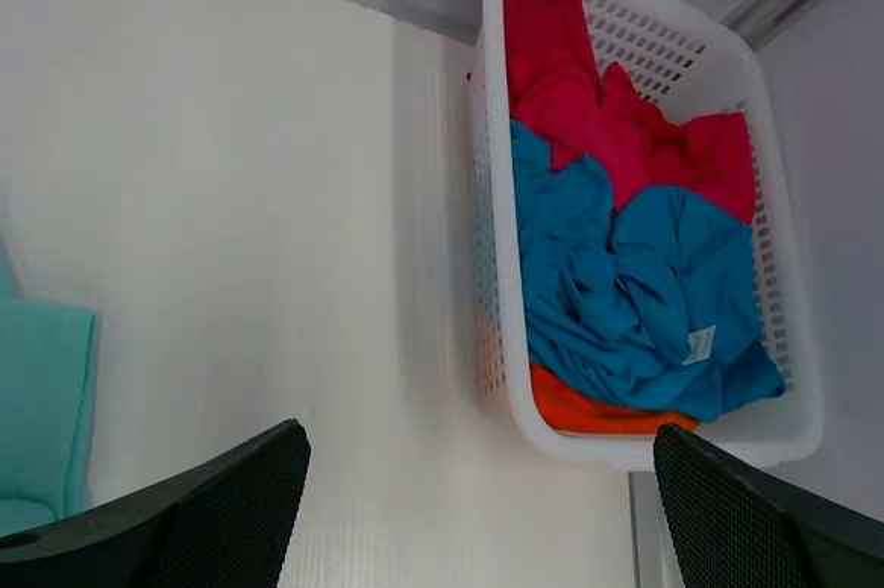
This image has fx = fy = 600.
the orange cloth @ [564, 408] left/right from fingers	0.048 m right
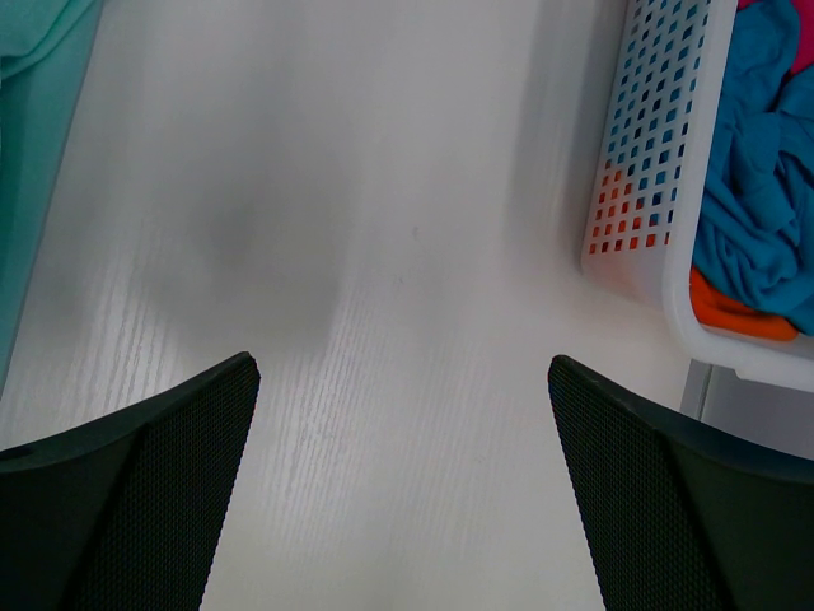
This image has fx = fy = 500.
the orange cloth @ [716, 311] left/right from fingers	0.172 m right
